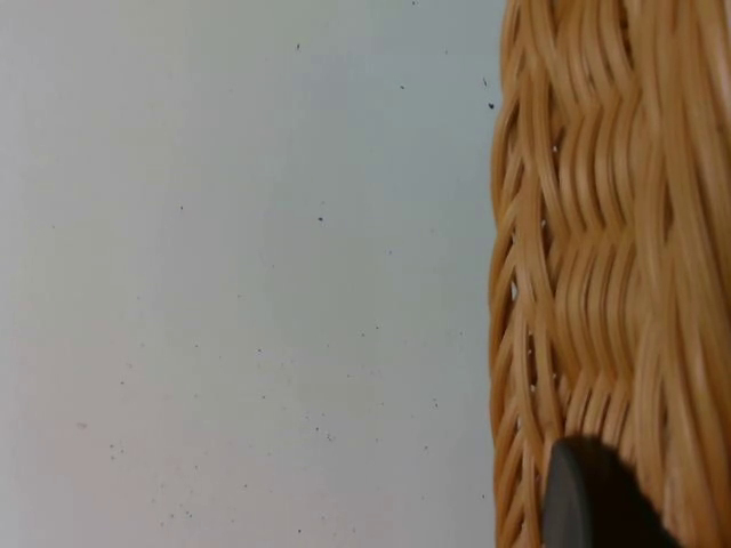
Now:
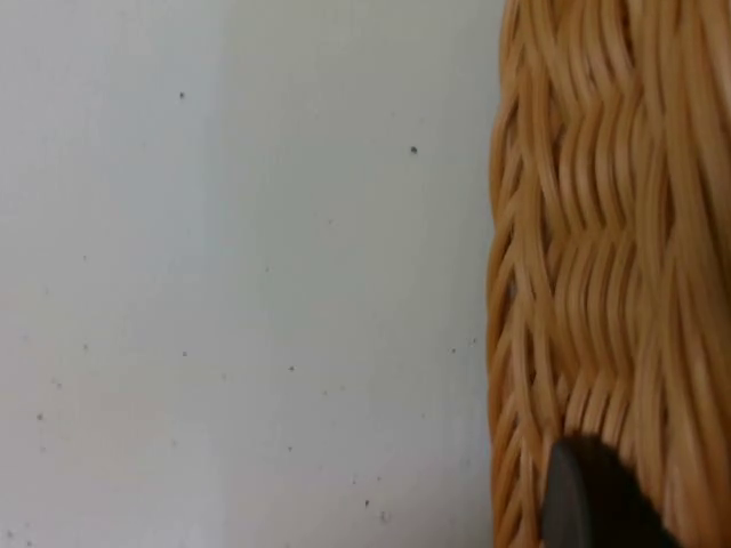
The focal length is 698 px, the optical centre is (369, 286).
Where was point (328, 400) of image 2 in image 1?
[283, 367]
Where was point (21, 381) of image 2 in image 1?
[111, 366]
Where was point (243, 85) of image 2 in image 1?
[213, 196]
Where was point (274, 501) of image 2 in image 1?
[257, 428]
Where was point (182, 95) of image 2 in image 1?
[181, 206]
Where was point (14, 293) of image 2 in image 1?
[103, 320]
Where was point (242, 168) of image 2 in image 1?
[217, 241]
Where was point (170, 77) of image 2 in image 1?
[173, 198]
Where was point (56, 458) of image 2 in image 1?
[132, 406]
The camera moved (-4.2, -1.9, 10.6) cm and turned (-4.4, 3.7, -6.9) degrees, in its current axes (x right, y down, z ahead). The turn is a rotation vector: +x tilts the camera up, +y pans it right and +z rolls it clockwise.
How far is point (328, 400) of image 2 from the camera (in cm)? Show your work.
Same point in image 1: (283, 367)
Lens distortion: small
Corrected for the turn = (283, 367) rotated by (4.4, -3.7, 6.9) degrees = (232, 300)
Shift in y = 300 − 400 = -100 px
Pixels from centre = 300 − 286 = 14 px
Depth = (focal length × move down − pixels from centre × move ahead) / shift = (698 × (-1.9) − 14 × 10.6) / (-100) = (-1326.2 − 148.4) / (-100) = -1474.6 / (-100) = 14.7 cm
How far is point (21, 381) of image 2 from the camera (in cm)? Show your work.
Same point in image 1: (111, 366)
Lens distortion: small
Corrected for the turn = (111, 366) rotated by (4.4, -3.7, 6.9) degrees = (55, 279)
Shift in y = 279 − 381 = -102 px
Pixels from centre = 279 − 286 = -7 px
Depth = (focal length × move down − pixels from centre × move ahead) / shift = (698 × (-1.9) − (-7) × 10.6) / (-102) = (-1326.2 − (-74.2)) / (-102) = -1252 / (-102) = 12.3 cm
